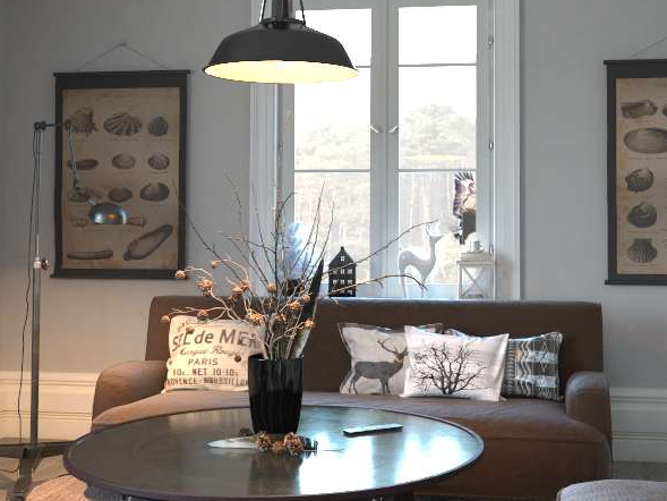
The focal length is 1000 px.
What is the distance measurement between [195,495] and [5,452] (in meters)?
2.24

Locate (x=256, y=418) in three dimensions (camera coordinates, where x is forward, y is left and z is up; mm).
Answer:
(3215, 239, -525)

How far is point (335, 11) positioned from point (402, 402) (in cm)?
226

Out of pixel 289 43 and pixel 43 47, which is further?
pixel 43 47

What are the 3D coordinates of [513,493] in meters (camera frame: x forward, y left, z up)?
(3.84, -0.68, -0.92)

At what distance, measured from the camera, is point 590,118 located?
5034 mm

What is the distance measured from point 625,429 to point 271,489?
112 inches

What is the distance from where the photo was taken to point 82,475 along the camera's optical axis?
9.37 feet

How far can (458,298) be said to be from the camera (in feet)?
17.0

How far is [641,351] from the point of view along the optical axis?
5.01 meters

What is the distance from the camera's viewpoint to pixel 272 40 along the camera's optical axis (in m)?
3.01

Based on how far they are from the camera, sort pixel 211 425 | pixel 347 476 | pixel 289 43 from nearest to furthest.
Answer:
pixel 347 476 < pixel 289 43 < pixel 211 425

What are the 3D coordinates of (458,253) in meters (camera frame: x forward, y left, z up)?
(5.24, -0.65, -0.01)

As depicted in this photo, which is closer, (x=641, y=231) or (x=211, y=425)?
(x=211, y=425)

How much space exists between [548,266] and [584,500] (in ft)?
8.01

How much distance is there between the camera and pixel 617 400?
5.02 m

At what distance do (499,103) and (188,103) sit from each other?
66.7 inches

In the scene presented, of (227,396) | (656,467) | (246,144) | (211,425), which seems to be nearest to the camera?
(211,425)

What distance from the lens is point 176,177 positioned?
548cm

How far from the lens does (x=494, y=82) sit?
5122 millimetres

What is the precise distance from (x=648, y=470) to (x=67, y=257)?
3.25 meters

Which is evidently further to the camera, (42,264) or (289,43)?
(42,264)

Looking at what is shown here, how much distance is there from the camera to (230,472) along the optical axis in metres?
2.88
